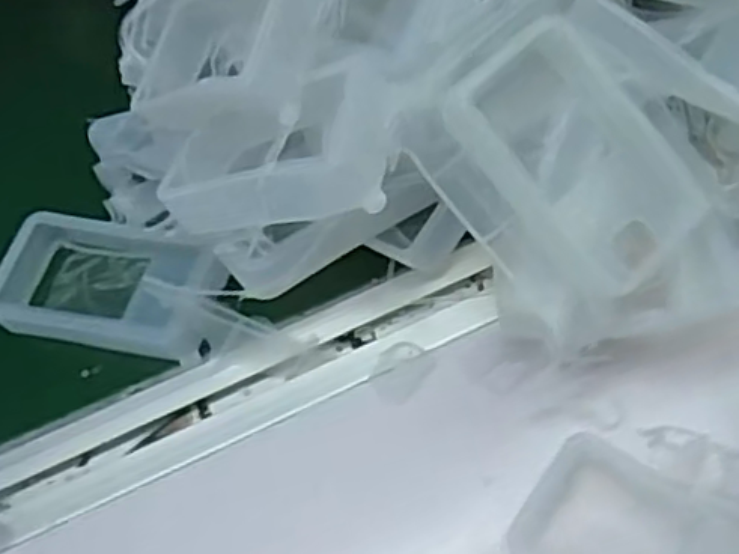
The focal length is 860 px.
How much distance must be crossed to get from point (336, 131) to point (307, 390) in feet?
0.40

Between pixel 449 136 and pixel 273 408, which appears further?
pixel 273 408

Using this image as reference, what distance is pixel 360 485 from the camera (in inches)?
13.29

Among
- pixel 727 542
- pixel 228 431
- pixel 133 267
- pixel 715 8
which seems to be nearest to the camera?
pixel 727 542

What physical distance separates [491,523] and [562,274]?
97mm

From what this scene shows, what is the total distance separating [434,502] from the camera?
32.8 centimetres

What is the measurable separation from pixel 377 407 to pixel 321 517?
0.04 meters

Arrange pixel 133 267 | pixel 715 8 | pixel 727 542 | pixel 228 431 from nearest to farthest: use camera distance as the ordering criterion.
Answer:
pixel 727 542
pixel 715 8
pixel 228 431
pixel 133 267

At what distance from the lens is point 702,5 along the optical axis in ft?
1.09

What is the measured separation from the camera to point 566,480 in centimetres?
30.7

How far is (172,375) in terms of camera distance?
0.39 m

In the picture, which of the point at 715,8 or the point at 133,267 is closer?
the point at 715,8

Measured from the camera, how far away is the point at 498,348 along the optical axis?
35.3cm

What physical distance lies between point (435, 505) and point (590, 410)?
70 millimetres

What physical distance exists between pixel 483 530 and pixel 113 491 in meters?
0.15

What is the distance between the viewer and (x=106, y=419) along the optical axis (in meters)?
0.39

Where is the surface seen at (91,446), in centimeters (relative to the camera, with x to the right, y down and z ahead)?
(-11.2, 7.0, 38.9)

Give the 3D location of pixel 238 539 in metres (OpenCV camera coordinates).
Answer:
(-0.047, 0.098, 0.340)

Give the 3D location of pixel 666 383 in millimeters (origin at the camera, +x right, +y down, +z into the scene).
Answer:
(121, 44, 337)

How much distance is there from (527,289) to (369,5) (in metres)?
0.14

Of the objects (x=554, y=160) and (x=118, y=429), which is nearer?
(x=554, y=160)

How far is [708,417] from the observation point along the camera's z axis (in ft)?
1.06

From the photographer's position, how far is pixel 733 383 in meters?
0.33
